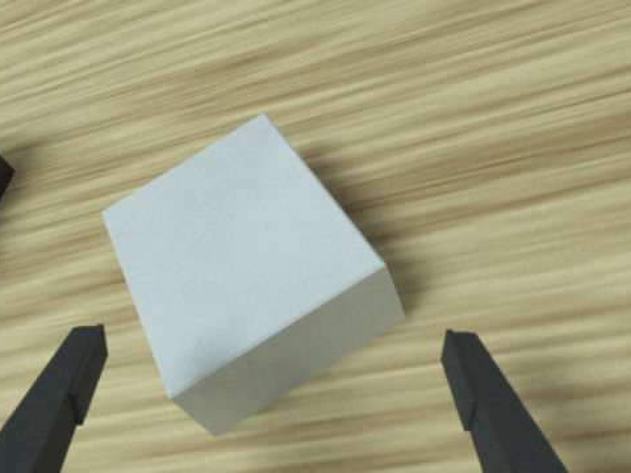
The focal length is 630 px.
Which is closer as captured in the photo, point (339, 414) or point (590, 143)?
point (339, 414)

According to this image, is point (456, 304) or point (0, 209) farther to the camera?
point (0, 209)

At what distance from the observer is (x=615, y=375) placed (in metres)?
0.15

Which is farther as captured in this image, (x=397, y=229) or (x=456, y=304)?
(x=397, y=229)

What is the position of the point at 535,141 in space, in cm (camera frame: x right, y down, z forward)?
(6.9, -3.0, 20.3)

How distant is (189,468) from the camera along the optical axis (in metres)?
0.17

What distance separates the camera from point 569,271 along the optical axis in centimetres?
17.4

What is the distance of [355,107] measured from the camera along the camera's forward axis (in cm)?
23.8

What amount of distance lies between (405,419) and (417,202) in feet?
0.23

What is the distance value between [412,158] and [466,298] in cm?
5.8

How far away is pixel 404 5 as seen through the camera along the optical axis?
10.46 inches

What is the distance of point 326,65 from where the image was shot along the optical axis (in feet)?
0.85

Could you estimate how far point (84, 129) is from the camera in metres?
0.28

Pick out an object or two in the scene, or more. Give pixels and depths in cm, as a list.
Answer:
- box (246, 275): 16.8 cm

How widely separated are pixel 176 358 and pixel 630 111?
15.4 cm

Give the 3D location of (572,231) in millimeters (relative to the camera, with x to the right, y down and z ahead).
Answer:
(72, -1, 181)

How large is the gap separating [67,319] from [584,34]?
0.21m

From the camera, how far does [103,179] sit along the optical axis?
0.849 ft
